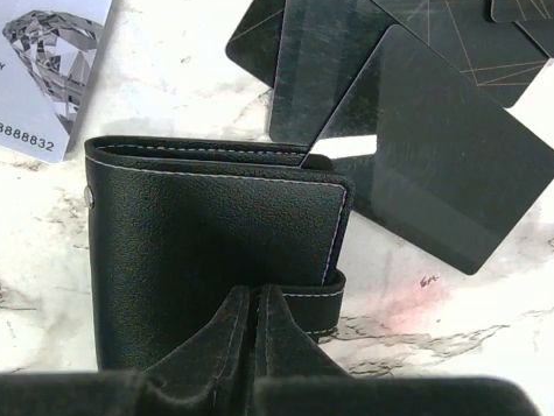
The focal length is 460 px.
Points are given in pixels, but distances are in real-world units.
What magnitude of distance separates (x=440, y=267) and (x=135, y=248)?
0.367 ft

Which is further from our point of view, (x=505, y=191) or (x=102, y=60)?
(x=505, y=191)

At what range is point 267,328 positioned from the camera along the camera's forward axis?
103mm

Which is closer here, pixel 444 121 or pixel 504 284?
pixel 444 121

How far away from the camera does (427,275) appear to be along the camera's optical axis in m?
0.17

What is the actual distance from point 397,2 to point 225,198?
0.07 meters

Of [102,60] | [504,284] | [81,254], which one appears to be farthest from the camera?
[504,284]

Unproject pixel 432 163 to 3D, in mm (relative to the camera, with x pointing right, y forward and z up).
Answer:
(52, 156, 15)

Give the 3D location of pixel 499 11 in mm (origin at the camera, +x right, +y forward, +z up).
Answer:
(66, 139, 58)

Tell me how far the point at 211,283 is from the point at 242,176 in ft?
0.12

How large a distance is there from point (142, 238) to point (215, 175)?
0.097 ft

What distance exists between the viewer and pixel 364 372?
0.19 meters

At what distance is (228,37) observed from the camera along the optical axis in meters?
0.13

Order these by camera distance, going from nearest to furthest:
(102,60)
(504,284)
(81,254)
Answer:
(102,60), (81,254), (504,284)

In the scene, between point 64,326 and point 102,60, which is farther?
point 64,326

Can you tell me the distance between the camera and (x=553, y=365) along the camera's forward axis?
0.20m

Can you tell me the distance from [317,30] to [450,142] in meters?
0.06

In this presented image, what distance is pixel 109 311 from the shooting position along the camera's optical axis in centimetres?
14.9

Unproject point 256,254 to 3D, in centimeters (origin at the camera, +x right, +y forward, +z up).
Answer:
(-0.7, 14.5, -1.5)

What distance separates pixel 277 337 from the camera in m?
0.10

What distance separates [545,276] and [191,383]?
166mm

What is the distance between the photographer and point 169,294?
14.7 cm

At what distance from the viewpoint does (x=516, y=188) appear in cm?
16.5
